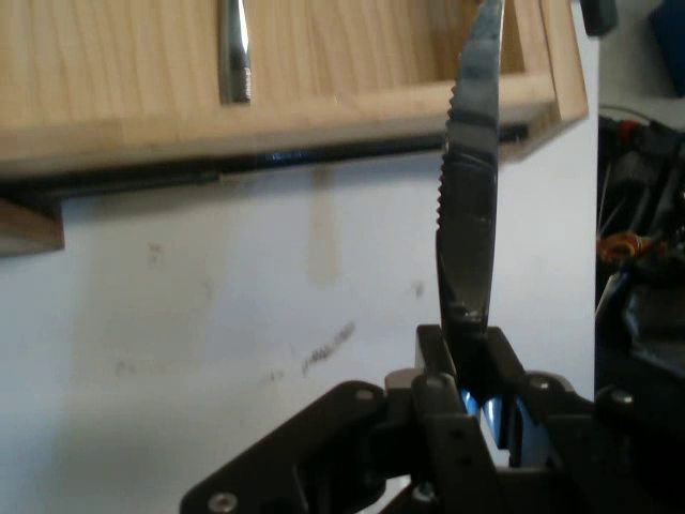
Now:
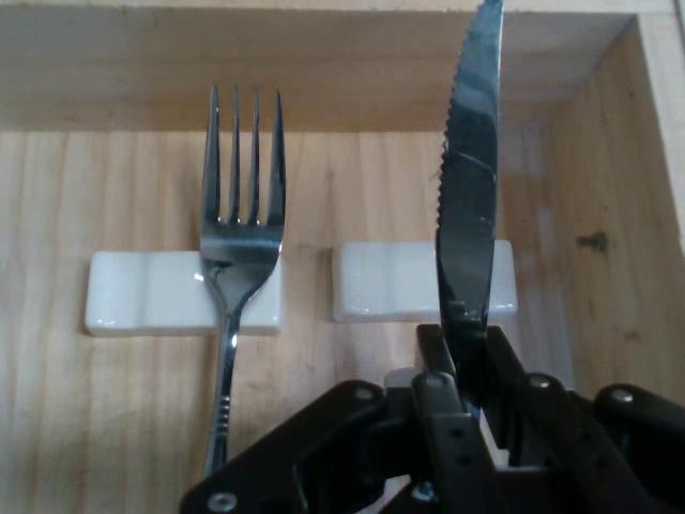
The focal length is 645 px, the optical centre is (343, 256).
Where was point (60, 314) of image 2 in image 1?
out of view
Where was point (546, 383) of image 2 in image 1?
on the gripper
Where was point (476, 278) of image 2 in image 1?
moved
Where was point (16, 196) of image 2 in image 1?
out of view
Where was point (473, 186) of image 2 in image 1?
moved
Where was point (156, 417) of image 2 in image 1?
out of view
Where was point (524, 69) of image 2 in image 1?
out of view
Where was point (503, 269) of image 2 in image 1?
out of view
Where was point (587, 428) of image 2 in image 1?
on the gripper
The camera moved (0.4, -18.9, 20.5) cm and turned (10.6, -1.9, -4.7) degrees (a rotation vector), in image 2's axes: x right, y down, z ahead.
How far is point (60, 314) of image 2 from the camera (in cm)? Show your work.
In image 1: out of view, so can't triangulate
Depth by eye ≈ 25.8 cm
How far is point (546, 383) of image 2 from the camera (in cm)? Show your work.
In image 1: it moves with the camera, so can't triangulate
Depth by eye ≈ 13.6 cm
